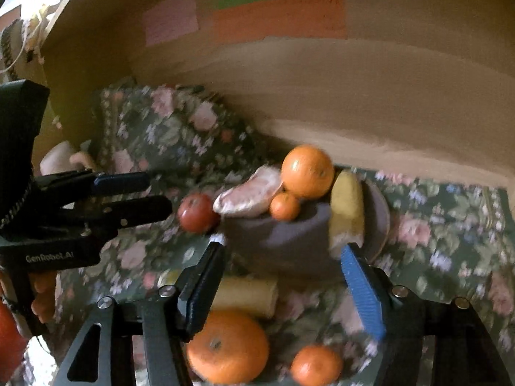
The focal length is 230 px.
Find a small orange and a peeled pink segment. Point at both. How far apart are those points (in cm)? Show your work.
Small orange: at (317, 366), depth ≈ 11.9 cm
Peeled pink segment: at (248, 194), depth ≈ 26.3 cm
Gap in the image plane ≈ 13.2 cm
Depth gap = 26.3 − 11.9 = 14.4 cm
Total distance = √(gap in the image plane² + depth gap²) = √(13.2² + 14.4²) = 19.5 cm
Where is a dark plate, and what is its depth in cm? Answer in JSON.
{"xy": [284, 242], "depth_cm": 24.0}
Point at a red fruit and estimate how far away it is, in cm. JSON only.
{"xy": [197, 212], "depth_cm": 24.3}
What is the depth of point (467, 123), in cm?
22.7
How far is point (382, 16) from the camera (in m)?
0.194
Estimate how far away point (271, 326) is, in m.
0.173
